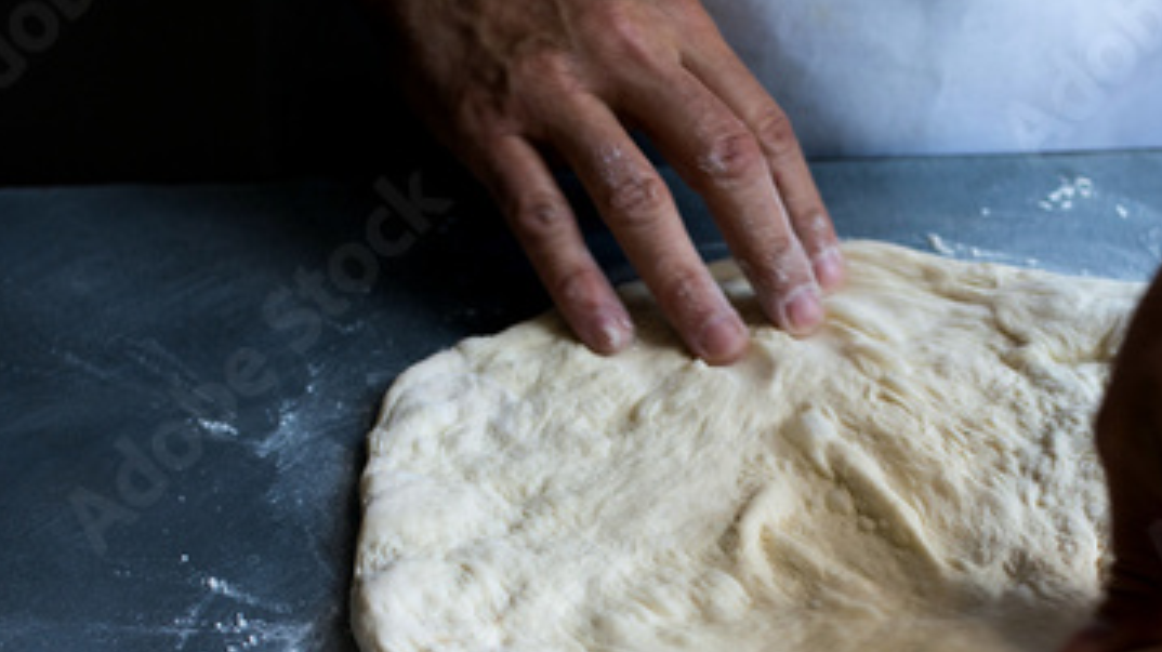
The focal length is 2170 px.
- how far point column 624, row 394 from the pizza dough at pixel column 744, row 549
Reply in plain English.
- ~4.8 in
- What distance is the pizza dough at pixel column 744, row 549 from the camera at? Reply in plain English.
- Its depth is about 34.8 in.
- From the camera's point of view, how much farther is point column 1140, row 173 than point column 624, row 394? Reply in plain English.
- Roughly 7.1 in.
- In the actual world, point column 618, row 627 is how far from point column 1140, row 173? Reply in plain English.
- Around 17.7 in.
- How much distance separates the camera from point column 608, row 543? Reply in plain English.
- Estimated at 35.4 in.
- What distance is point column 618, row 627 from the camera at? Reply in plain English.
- 34.0 in from the camera.
